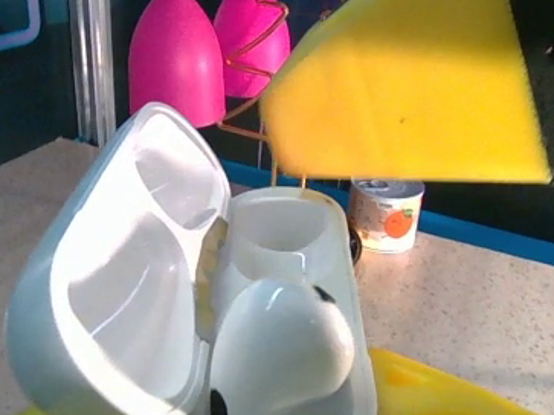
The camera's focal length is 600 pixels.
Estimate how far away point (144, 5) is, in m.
0.770
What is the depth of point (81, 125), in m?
0.840
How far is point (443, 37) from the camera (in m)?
0.108
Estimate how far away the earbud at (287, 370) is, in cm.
6.2
